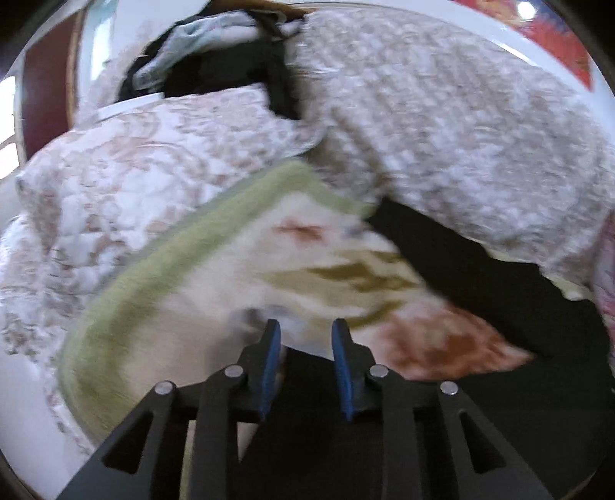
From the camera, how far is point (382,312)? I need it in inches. 8.2 inches.
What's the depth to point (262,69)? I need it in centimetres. 30.8 centimetres.
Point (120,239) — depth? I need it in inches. 6.0 inches.
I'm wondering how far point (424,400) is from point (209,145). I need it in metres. 0.285 metres.
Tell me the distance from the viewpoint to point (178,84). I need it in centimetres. 29.4 centimetres.
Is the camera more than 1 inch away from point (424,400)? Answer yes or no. Yes.
